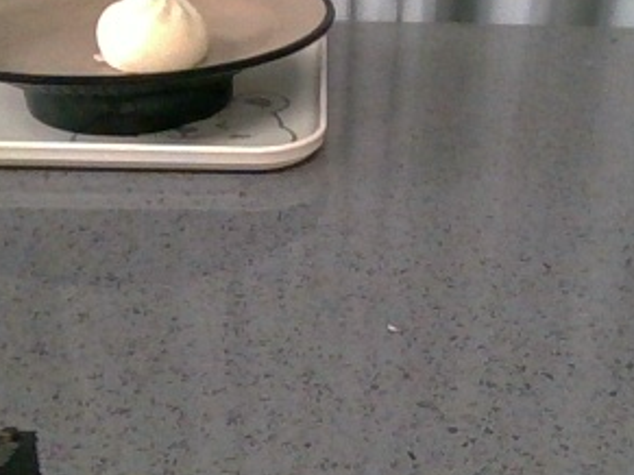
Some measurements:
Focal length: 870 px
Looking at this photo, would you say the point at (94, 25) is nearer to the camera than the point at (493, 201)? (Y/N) N
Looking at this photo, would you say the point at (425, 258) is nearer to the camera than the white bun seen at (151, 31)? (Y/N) Y
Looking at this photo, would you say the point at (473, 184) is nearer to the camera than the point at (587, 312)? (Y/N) N
